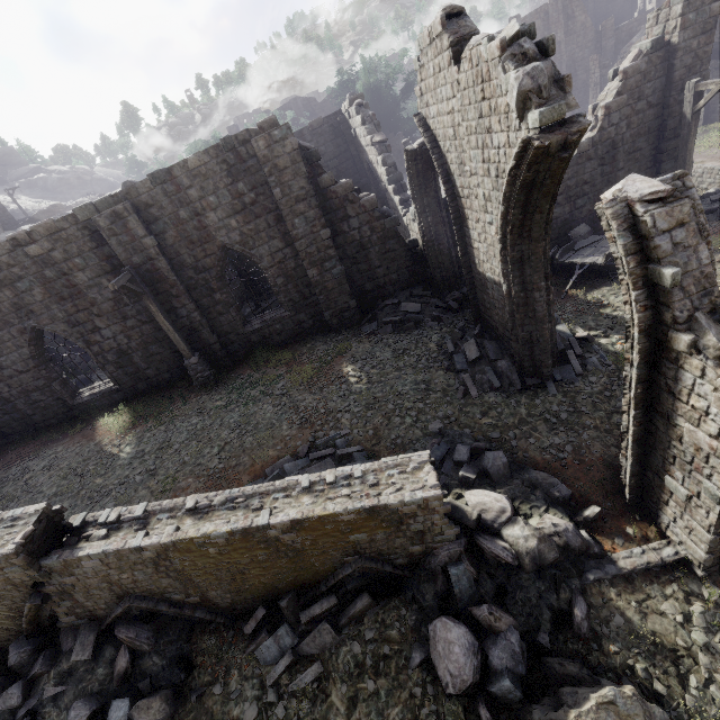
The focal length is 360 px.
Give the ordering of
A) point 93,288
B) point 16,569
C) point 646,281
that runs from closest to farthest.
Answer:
point 646,281 → point 16,569 → point 93,288

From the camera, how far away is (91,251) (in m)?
12.0

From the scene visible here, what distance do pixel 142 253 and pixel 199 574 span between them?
34.1 feet

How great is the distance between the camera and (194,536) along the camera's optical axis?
218 inches

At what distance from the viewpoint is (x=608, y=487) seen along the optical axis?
6.95 metres

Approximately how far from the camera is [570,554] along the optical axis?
623cm

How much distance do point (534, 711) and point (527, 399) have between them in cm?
571

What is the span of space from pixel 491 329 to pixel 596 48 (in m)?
54.2

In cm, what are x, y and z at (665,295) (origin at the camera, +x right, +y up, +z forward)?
(364, 77, 429)

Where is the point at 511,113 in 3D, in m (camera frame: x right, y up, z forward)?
(2.41, 3.93, 5.72)

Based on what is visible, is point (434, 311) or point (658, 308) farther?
point (434, 311)

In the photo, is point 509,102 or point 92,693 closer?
point 509,102

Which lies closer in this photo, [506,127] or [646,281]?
[646,281]

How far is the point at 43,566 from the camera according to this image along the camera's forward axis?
555 centimetres

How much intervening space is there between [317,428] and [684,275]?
8104mm

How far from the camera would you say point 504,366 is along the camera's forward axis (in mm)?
9438

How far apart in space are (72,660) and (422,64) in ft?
44.2

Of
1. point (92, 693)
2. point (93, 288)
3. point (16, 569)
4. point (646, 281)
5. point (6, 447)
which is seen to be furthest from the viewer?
point (6, 447)

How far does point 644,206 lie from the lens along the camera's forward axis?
4.18 m

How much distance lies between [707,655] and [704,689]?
43cm

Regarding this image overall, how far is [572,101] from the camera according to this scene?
512 cm

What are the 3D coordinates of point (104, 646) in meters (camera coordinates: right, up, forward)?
(-4.56, -5.10, 6.41)

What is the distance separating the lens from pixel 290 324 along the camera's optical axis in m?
14.5
